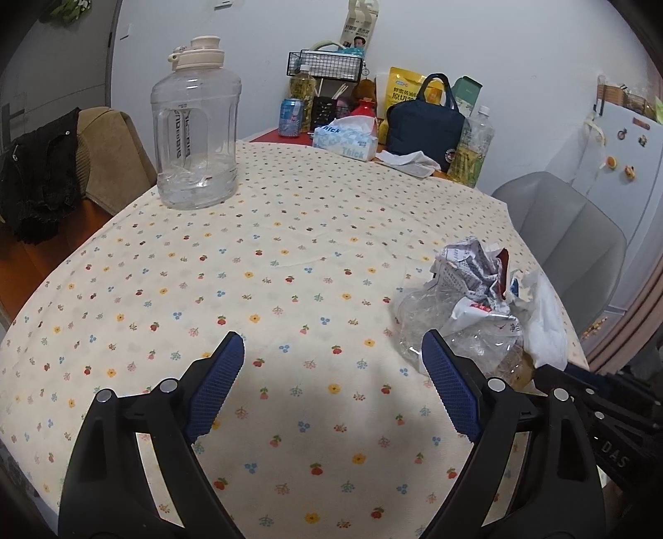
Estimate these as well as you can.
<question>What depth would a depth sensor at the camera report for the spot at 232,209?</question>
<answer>30.2cm.</answer>
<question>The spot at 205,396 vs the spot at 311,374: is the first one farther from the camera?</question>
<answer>No.</answer>
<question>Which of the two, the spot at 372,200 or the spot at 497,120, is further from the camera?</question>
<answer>The spot at 497,120.</answer>
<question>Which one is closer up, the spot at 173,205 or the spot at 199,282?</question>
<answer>The spot at 199,282.</answer>
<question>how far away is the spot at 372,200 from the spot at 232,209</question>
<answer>20.4cm.</answer>
